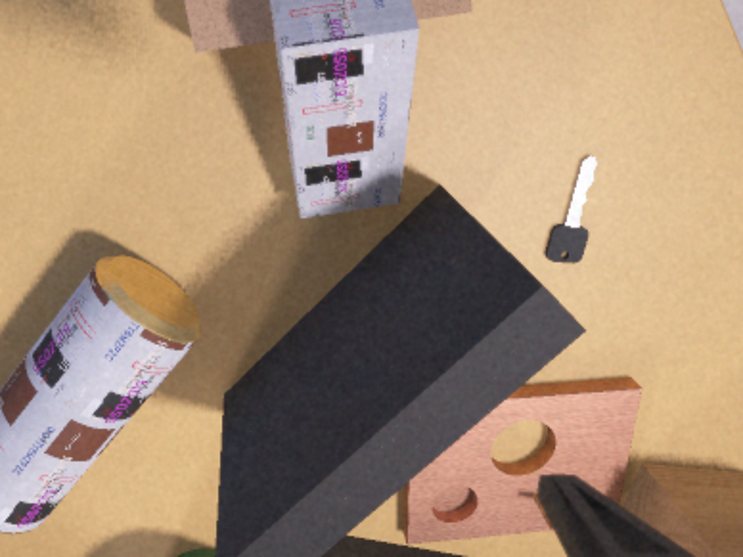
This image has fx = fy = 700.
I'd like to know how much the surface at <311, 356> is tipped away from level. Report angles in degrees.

90

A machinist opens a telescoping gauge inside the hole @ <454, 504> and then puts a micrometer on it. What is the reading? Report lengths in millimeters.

26

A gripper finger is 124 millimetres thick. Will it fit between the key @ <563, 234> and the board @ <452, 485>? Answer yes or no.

no

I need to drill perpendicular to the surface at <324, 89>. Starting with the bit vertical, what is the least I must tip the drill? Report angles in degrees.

40

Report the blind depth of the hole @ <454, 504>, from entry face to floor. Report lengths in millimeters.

9

